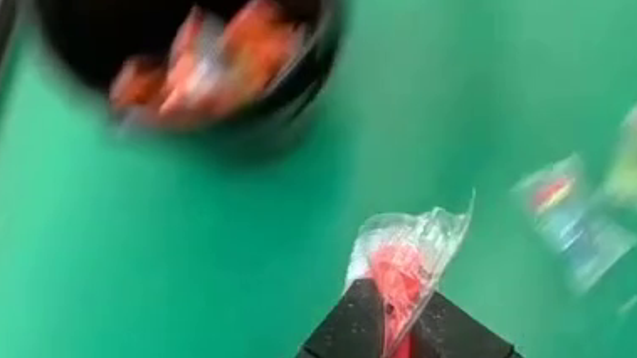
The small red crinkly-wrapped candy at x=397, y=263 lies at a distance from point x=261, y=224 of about 9.2 inches.
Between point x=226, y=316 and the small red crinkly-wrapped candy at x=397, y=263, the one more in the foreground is the small red crinkly-wrapped candy at x=397, y=263.
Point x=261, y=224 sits 13.2 inches from the camera.
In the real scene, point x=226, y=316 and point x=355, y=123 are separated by 5.7 inches, point to point.
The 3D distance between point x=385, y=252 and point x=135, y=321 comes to 10.0 inches.
